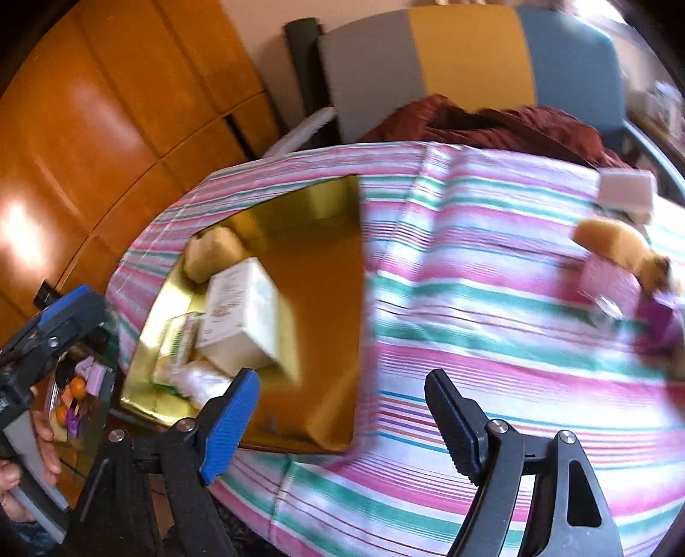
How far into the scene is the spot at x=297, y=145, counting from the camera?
roughly 0.734 meters
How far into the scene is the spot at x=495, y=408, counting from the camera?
roughly 0.146 meters
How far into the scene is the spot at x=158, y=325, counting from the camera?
roughly 0.282 meters
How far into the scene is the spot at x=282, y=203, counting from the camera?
roughly 0.317 meters
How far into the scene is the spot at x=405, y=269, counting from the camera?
roughly 0.249 meters
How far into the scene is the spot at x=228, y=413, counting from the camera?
roughly 0.082 meters
